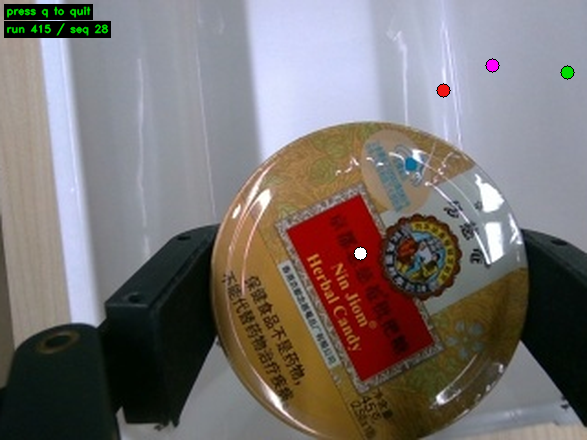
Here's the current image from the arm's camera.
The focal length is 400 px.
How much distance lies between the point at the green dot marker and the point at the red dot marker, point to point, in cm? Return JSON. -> {"estimate_cm": 8.5}
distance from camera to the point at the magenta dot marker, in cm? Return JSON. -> {"estimate_cm": 24.1}
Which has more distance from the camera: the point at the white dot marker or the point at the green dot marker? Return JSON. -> {"estimate": "point at the green dot marker"}
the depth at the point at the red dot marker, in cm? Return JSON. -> {"estimate_cm": 24.1}
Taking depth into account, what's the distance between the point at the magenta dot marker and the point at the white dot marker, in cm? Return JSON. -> {"estimate_cm": 22.2}
